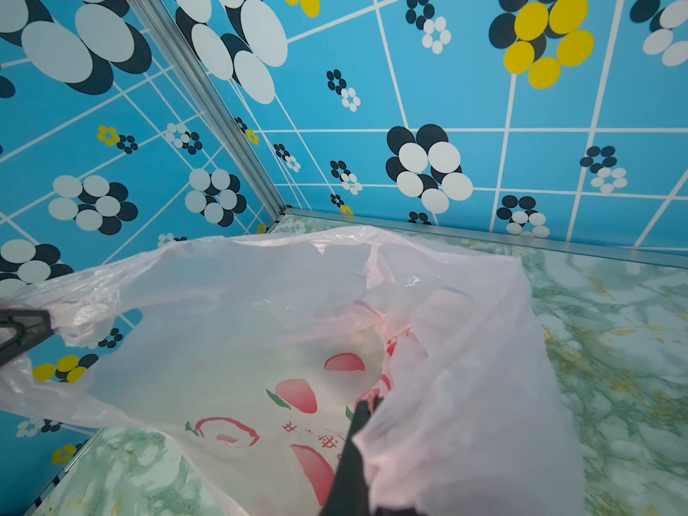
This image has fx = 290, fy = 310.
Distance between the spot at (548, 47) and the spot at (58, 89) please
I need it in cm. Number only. 71
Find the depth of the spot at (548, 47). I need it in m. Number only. 0.30
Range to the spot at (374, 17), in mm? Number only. 378
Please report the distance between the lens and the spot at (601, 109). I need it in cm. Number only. 31
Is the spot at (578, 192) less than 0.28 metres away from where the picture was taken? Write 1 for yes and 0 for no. 0
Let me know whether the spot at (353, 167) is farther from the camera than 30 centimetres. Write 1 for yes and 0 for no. 1
